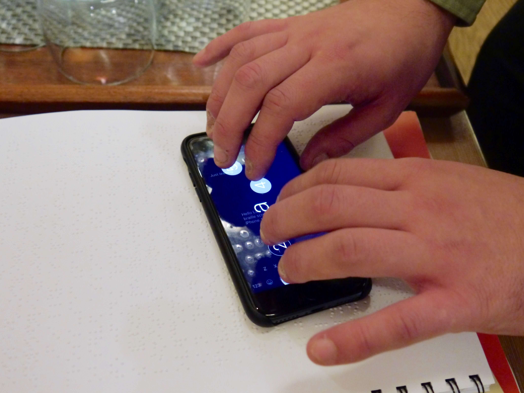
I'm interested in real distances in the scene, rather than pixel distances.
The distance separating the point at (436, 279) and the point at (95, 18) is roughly 35 centimeters.
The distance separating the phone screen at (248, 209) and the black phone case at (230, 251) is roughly 3 centimeters.
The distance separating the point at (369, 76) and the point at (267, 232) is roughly 12 centimeters.
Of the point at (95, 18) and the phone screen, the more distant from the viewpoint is the point at (95, 18).
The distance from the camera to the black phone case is 34 centimeters.
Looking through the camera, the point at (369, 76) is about 35 centimeters away.
